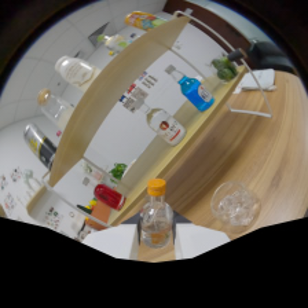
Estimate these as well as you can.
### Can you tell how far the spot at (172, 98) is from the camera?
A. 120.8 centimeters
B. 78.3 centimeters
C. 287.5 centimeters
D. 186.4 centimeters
D

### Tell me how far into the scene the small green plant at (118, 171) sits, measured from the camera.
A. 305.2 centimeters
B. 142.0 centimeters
B

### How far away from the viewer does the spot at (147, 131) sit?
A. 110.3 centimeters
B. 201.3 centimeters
B

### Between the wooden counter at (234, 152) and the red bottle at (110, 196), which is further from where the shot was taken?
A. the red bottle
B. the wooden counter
B

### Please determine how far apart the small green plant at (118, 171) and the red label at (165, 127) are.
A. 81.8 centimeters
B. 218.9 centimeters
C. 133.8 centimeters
C

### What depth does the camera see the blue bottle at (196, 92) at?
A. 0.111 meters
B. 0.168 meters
B

